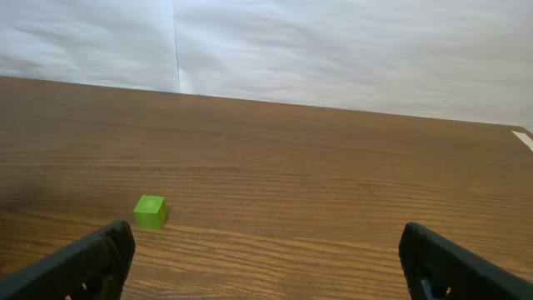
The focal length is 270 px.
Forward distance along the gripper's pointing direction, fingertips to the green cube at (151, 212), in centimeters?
approx. 15.4 cm

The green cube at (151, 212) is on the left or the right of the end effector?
left

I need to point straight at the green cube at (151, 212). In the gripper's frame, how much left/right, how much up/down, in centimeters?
left by 12.7 cm / down by 12.3 cm

